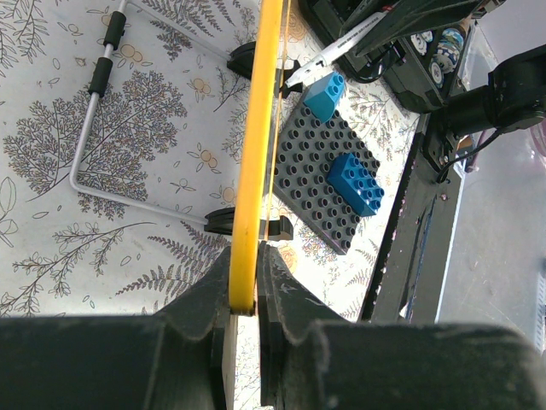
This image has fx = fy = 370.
Q1. Is the point at (409, 62) more in the foreground than the point at (498, 278)?
A1. Yes

Q2. Depth reading at the point at (351, 37)?
A2. 23.9 cm

Q3. Which is more close to camera, the point at (80, 311) or the point at (481, 314)?
A3. The point at (80, 311)

Q4. How far away does the point at (333, 32) sit from the point where this was shot?
A4. 40.3 cm

Q5. Estimate how far from the lens the point at (340, 253) is.
A5. 37.6 cm

